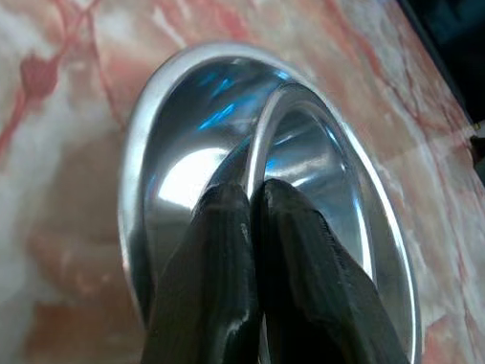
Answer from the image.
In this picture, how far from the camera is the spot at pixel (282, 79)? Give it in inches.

7.0

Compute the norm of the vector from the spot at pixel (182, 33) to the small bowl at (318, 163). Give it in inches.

4.2

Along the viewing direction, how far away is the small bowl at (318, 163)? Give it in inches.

7.4

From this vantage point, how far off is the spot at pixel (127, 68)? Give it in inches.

6.9

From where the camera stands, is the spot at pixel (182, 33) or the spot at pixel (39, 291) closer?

spot at pixel (39, 291)

